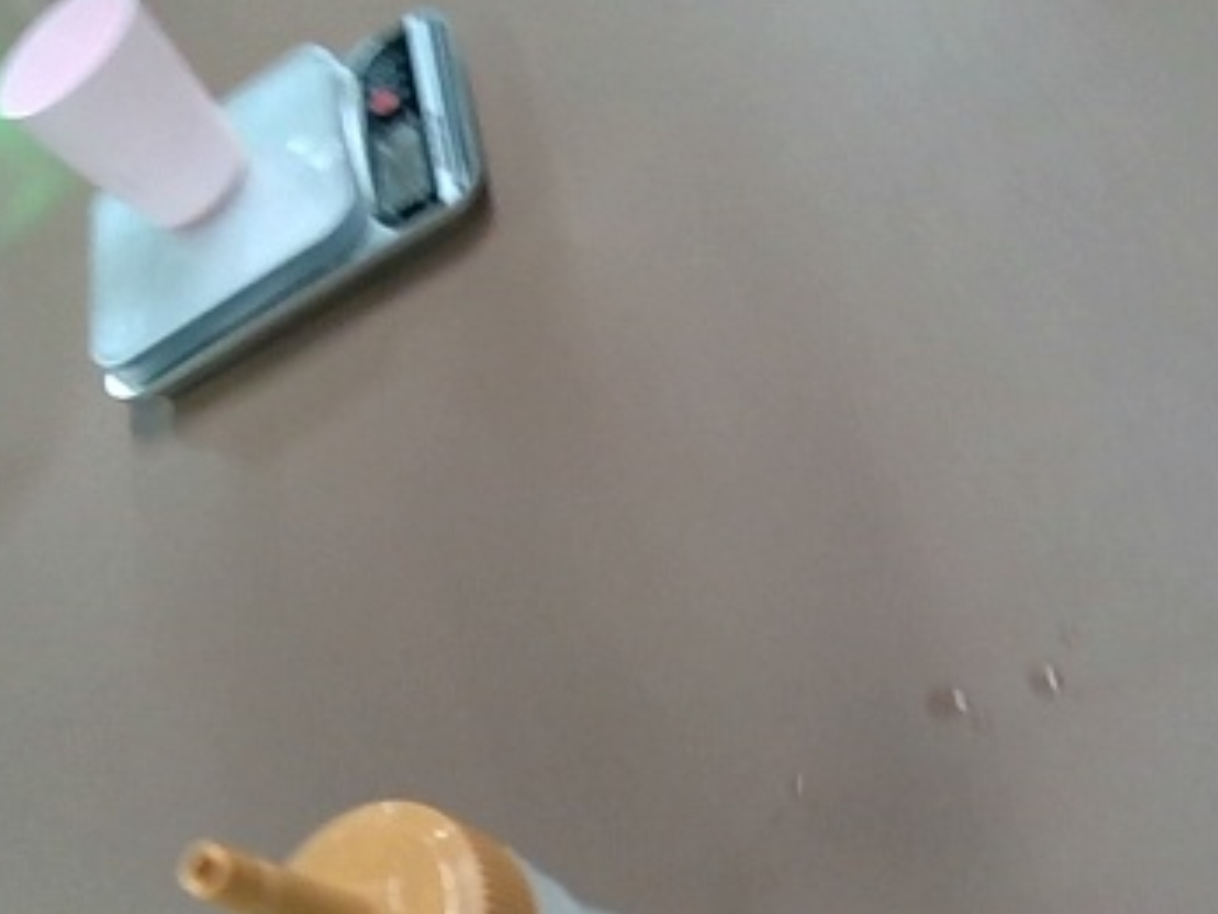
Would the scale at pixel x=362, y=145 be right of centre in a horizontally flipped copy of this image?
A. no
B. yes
B
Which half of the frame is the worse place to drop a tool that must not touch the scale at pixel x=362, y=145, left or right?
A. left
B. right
A
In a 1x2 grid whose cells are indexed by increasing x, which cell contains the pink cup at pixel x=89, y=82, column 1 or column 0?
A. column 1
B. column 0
B
